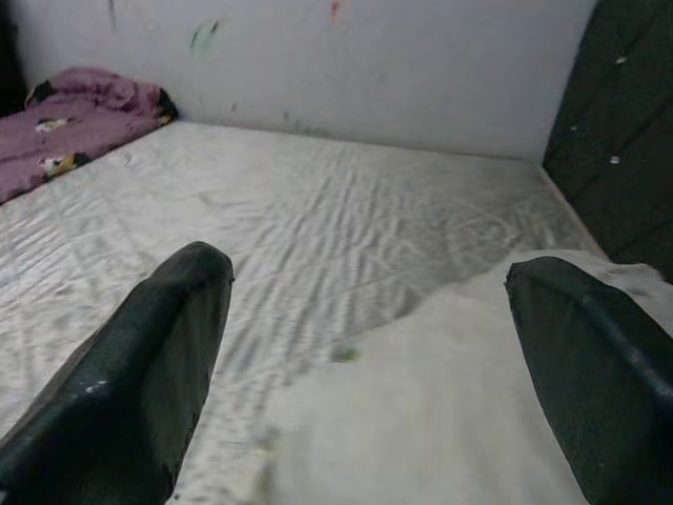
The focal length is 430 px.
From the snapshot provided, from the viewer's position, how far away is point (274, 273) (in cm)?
76.4

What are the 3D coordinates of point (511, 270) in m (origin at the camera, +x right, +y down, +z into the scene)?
(0.042, 0.006, 0.104)

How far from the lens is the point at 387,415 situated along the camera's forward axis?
0.369m

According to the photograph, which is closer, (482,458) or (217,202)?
(482,458)

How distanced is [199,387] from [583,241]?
3.336 feet

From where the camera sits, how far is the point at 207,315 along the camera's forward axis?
8.5 cm

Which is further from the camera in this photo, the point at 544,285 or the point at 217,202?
the point at 217,202

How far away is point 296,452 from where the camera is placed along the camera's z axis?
0.380m

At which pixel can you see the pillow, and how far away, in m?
(442, 411), 0.360 m

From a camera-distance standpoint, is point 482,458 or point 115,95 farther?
point 115,95

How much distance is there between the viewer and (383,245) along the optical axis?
86.6 cm

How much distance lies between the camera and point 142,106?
1.367 m

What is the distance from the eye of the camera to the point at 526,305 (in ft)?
0.314

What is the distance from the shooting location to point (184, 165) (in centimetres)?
115.3

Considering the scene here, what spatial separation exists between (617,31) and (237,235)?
3.140ft

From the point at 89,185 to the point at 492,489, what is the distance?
104.8 centimetres

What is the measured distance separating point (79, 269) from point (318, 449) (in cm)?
58.3

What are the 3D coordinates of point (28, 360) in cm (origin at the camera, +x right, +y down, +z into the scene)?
(-41.0, 14.9, 56.9)
